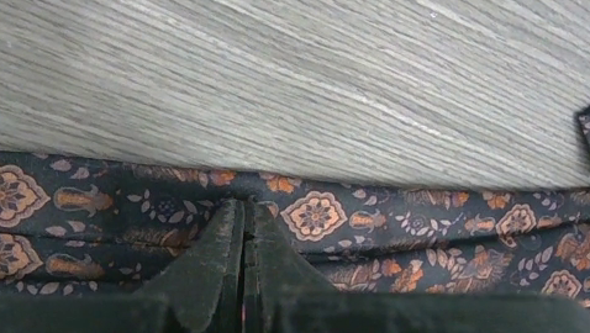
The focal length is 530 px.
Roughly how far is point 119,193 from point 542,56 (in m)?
0.157

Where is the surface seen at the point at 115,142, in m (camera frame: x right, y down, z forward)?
(-0.046, -0.006, 0.132)

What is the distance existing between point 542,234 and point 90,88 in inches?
6.57

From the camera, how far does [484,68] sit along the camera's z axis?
0.613 feet

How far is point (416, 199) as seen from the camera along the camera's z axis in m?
0.177

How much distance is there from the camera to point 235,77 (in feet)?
0.475

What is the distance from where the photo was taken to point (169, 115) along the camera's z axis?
13.8 cm

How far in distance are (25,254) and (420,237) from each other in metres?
0.120

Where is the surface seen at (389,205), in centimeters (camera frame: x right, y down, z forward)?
(2.9, 1.2, 17.1)

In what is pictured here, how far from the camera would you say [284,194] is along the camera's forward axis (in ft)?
0.507

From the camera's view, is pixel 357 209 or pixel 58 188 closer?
pixel 58 188

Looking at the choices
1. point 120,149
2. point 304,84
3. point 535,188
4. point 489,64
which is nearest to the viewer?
point 120,149

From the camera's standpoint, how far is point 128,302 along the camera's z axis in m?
0.034

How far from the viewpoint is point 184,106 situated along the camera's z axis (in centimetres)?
13.9

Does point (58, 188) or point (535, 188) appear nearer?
point (58, 188)

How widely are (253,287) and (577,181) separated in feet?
0.585

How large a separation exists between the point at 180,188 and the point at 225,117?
0.075 feet

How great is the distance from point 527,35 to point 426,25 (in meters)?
0.046

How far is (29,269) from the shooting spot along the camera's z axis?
0.410ft

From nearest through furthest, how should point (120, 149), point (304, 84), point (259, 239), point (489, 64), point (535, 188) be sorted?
point (259, 239) → point (120, 149) → point (304, 84) → point (489, 64) → point (535, 188)

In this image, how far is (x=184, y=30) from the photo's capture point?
136mm

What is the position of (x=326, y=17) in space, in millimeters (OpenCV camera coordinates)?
(9, -43, 155)
